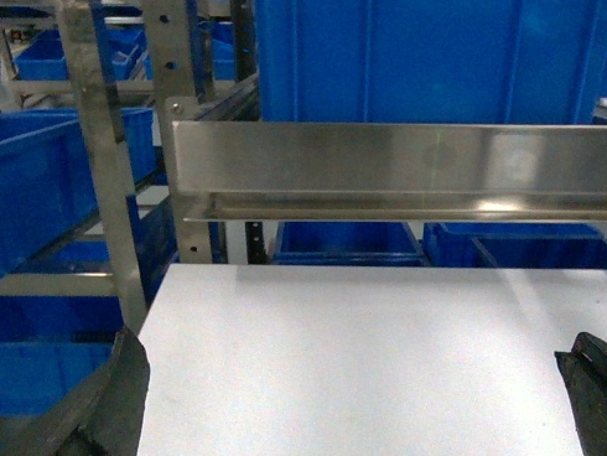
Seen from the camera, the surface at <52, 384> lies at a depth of 38.5 in.
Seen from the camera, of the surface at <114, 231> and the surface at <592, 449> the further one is the surface at <114, 231>.
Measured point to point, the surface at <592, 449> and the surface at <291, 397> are 13.8 in apart.
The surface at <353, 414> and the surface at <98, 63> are 18.0 in apart.
